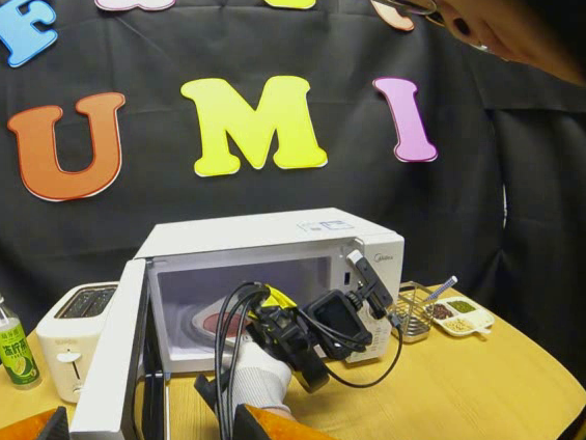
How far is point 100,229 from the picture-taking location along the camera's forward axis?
674 mm

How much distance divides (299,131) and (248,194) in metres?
0.236

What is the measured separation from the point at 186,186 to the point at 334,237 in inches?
16.61

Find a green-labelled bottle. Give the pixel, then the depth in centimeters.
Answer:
(12, 346), 34.2 centimeters

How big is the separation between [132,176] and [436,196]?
874mm

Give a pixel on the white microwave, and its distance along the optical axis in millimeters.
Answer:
(273,237), 506 millimeters

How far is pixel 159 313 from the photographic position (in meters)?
0.429

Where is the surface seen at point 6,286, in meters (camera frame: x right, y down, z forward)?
(-0.703, 0.176, 0.583)

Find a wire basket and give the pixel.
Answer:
[412, 315]

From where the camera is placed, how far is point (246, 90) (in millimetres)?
796

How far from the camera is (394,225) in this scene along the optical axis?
93.1cm

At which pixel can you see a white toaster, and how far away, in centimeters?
(75,335), 33.9 centimeters

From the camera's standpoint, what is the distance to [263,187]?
0.822 m

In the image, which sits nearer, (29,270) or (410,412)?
(410,412)

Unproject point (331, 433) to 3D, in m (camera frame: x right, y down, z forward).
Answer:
(0.081, 0.301, 0.355)

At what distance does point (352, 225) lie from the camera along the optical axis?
579 mm

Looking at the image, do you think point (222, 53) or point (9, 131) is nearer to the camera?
point (9, 131)

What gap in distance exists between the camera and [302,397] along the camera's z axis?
0.429 m

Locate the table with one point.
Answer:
(464,397)

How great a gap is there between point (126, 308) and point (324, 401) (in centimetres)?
33.4

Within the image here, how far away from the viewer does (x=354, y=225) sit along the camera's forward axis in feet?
1.890
